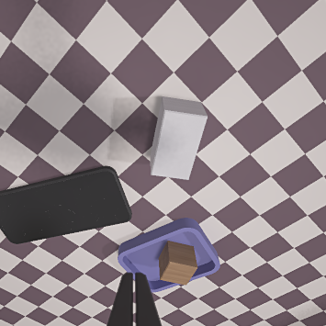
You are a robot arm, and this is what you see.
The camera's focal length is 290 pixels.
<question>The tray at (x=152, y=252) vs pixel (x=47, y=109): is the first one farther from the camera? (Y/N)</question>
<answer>Y.</answer>
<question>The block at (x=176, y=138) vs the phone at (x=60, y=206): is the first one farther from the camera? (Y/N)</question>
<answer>N.</answer>
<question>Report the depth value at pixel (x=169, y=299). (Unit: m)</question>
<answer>0.407 m.</answer>
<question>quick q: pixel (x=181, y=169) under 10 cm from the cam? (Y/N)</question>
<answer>N.</answer>
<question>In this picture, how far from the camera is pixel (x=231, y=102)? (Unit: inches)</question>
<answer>10.3 in.</answer>
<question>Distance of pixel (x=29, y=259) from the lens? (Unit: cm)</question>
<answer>35.1 cm.</answer>
